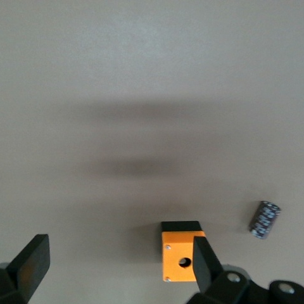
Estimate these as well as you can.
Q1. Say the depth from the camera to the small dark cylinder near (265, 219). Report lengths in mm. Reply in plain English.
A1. In this image, the depth of the small dark cylinder near (265, 219) is roughly 419 millimeters.

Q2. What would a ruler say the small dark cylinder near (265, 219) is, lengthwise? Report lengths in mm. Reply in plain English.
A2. Physically, the small dark cylinder near (265, 219) is about 67 millimeters in length.

